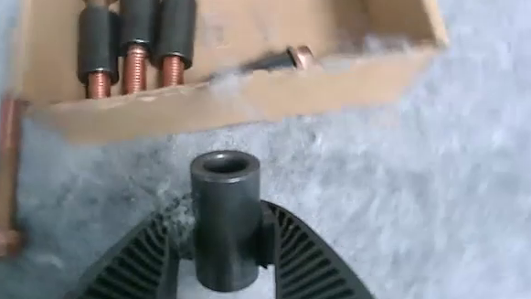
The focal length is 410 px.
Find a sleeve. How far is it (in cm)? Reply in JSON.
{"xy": [225, 186], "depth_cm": 10.1}
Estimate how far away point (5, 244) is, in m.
0.166
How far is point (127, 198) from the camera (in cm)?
18.3
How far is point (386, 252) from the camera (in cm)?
17.1
